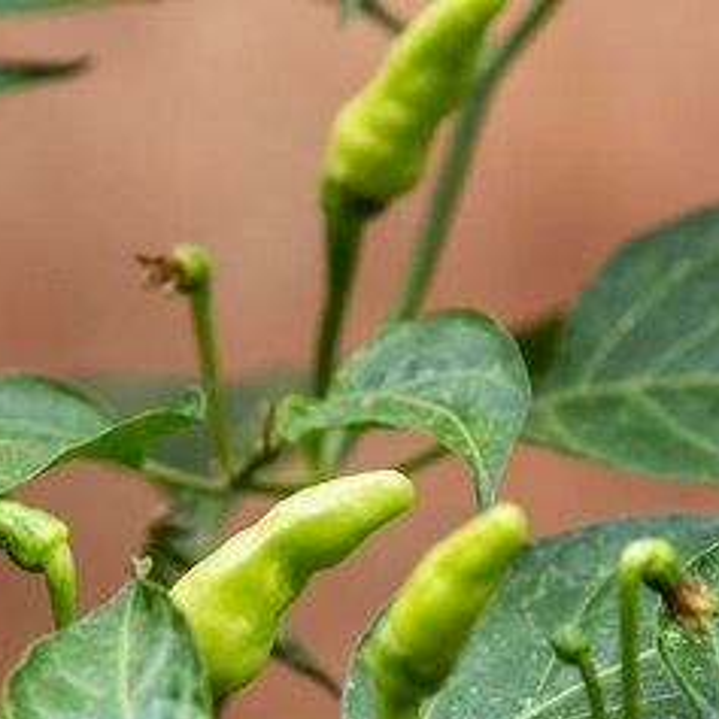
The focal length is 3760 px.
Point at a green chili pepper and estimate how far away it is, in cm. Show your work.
Location: (280, 568)
Edges: (198, 644), (398, 471)
Size in pixels = sqrt((398 - 198)^2 + (644 - 471)^2) = 264 px
Actual size ≈ 2.6 cm
Depth = focal length * actual size / size in pixels = 3760 * 2.6 / 264 = 37.0 cm
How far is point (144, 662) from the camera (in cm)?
34.6
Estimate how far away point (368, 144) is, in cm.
45.3
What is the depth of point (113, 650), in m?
0.348
